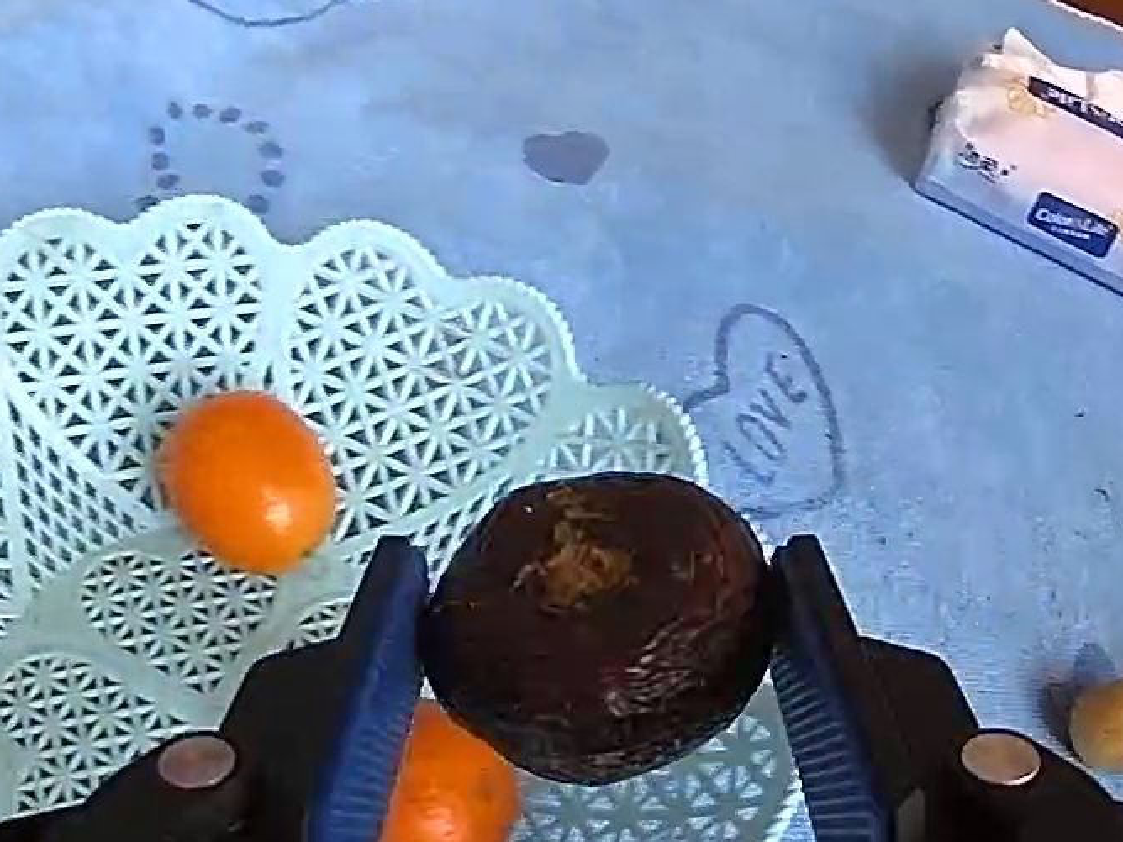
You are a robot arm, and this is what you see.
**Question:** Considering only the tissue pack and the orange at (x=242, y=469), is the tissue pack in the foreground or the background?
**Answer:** The background.

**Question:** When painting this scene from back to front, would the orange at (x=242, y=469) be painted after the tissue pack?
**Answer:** Yes.

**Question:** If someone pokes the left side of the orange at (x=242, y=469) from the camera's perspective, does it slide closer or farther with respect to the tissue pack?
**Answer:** Closer.

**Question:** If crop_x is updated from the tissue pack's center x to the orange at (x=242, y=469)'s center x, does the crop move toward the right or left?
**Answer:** Left.

